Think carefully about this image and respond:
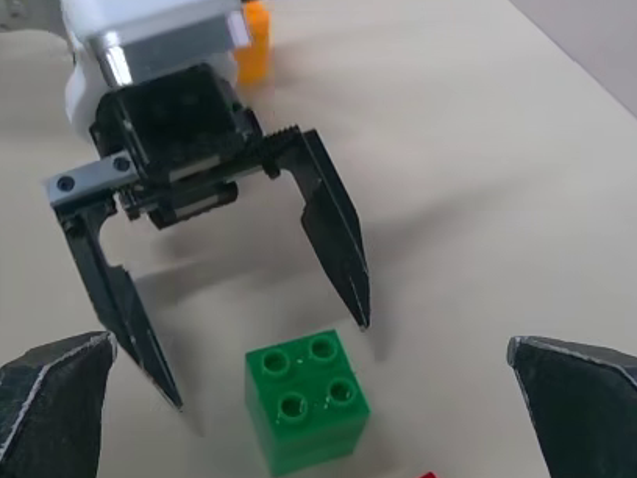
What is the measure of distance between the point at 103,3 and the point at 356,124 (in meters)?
0.17

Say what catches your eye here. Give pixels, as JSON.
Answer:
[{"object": "yellow-orange cube", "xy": [250, 39]}]

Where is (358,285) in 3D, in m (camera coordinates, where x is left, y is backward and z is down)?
(-0.014, -0.222, 0.017)

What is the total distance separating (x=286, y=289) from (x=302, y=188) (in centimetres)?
4.0

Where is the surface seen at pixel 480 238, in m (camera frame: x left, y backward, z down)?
(-0.068, -0.269, 0.000)

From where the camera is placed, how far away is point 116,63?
0.515ft

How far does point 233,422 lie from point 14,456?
153 millimetres

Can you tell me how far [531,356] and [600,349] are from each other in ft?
0.04

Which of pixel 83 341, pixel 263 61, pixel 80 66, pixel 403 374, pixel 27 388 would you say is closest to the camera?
pixel 27 388

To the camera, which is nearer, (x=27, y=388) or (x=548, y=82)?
(x=27, y=388)

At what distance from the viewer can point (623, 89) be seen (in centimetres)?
34.8

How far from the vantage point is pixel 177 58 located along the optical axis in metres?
0.16

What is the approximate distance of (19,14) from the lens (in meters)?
0.24

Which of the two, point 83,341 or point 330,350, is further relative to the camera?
point 330,350

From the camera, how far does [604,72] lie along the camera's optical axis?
35.5 cm

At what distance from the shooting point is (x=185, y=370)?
0.22m

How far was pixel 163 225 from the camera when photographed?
8.60 inches

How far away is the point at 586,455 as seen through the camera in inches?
3.33
